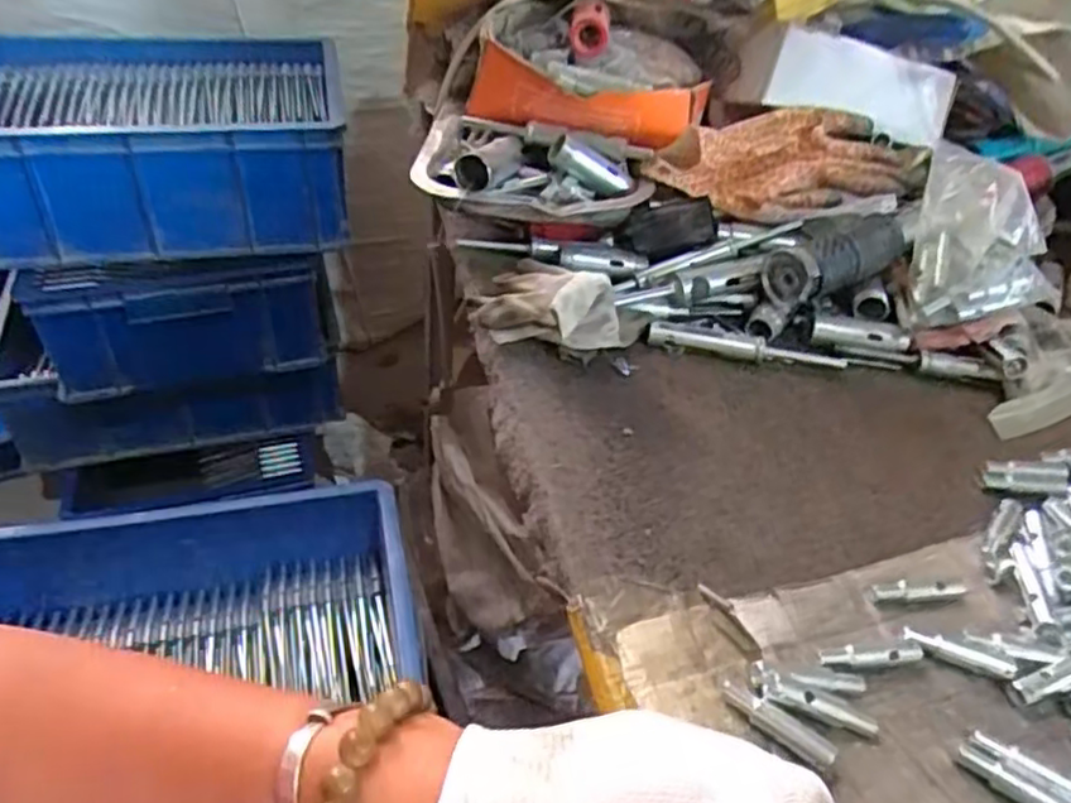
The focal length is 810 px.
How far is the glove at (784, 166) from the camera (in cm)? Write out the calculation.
Edge pixels: (641, 171), (929, 152)
Physical size ≈ 22.6 cm
Apparent size = √((929 - 641)² + (171 - 152)²) = 289 px
Distance = focal length · physical size / apparent size = 810 · 22.6 / 289 = 63.3 cm
